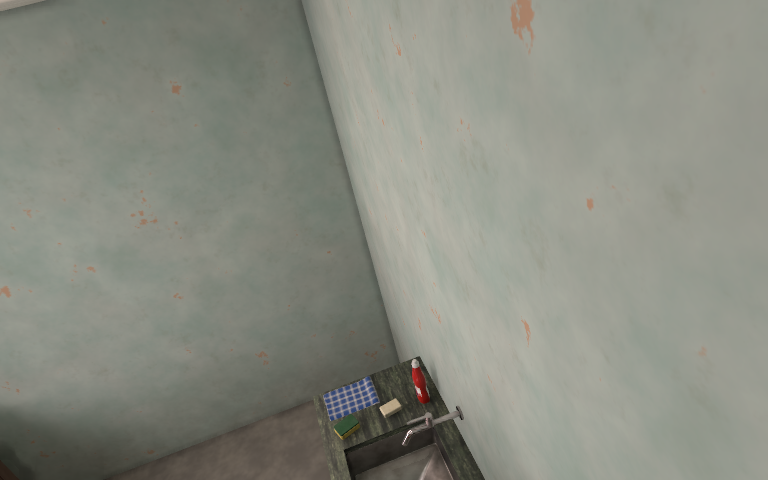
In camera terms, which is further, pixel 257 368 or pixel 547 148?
pixel 257 368

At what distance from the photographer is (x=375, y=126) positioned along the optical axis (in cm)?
158.1

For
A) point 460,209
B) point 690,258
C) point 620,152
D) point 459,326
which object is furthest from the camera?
point 459,326

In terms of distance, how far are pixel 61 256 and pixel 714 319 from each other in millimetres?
2777

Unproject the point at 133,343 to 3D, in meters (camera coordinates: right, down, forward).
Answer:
(-1.419, 0.586, 2.784)

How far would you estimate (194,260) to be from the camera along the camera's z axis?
2.665 meters

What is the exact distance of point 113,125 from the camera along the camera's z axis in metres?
2.260

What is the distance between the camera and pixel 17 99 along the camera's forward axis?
83.11 inches

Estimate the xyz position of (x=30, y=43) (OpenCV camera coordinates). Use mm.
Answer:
(-1465, -814, 2037)

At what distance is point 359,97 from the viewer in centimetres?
168.0

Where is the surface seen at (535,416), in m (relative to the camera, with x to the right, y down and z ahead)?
(0.308, 0.358, 0.998)

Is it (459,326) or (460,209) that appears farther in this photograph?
(459,326)

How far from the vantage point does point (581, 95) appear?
514 millimetres

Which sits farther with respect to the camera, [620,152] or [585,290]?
[585,290]

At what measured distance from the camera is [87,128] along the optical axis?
2.235 meters

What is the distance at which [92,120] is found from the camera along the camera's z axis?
7.306 feet

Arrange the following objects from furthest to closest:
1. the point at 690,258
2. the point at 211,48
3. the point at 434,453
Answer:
1. the point at 211,48
2. the point at 434,453
3. the point at 690,258

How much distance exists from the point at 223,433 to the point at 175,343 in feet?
2.652

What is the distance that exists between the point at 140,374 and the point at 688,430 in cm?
300.0

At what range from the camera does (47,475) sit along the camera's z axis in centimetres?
302.1

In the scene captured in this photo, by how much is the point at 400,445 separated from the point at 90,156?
1.923 meters

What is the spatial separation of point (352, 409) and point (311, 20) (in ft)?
5.630

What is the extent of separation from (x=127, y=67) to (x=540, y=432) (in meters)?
2.194
